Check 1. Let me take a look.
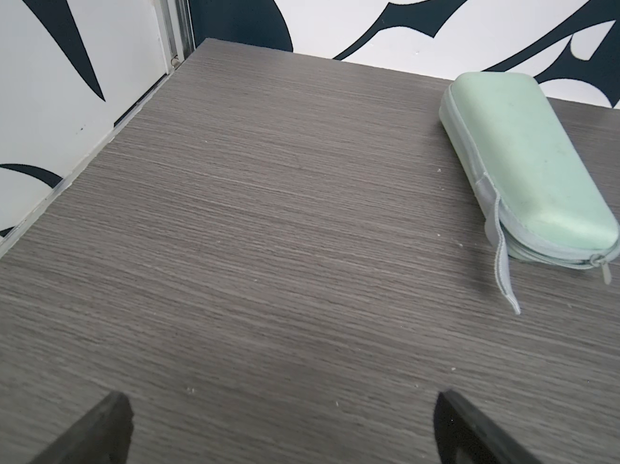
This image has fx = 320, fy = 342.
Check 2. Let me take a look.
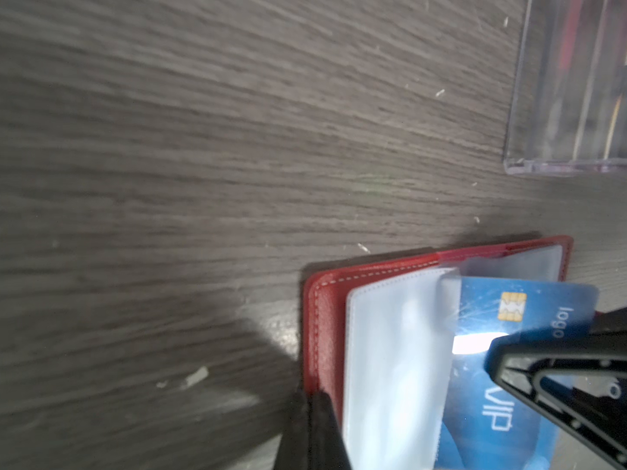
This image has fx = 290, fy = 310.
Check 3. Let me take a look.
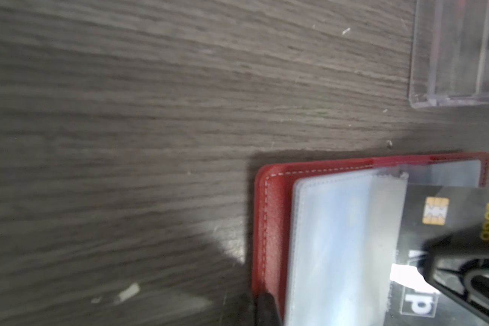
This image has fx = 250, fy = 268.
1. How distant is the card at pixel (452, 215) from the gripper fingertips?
90 mm
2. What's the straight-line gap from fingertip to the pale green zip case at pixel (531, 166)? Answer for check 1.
223 mm
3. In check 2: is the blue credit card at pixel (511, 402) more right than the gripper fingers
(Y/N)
Y
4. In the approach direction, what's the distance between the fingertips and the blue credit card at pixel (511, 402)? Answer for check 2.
19 mm
